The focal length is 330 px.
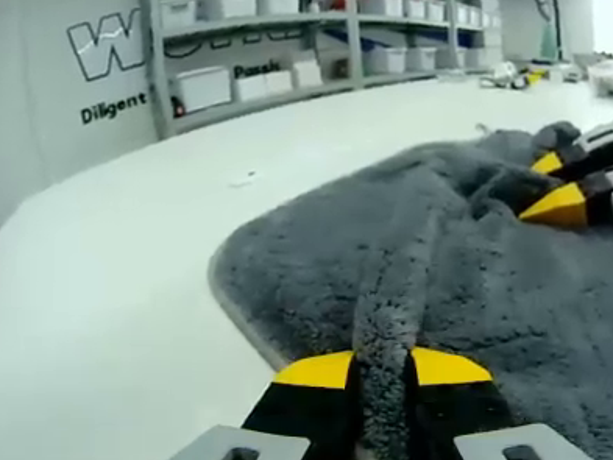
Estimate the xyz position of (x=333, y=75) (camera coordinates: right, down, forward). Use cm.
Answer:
(21.0, -147.2, 293.5)

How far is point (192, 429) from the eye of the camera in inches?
4.74

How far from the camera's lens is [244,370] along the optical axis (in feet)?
0.49

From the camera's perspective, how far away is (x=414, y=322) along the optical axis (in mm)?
113

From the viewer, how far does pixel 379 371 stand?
9.9 centimetres

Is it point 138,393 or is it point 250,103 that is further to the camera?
point 250,103

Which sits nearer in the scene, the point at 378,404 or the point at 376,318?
the point at 378,404

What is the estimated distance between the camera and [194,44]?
218.1 cm

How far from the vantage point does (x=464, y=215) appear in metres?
0.18

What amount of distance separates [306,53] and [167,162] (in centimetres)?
251.1

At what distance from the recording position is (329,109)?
0.78 m

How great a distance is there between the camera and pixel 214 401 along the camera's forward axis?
0.438 ft

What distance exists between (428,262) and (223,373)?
11.2 cm

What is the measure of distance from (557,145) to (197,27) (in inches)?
80.15

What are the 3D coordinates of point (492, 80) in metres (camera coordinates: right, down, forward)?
(0.628, -0.523, 0.935)

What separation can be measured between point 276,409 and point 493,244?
0.14m

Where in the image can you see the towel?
[495, 284]

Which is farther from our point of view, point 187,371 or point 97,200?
point 97,200
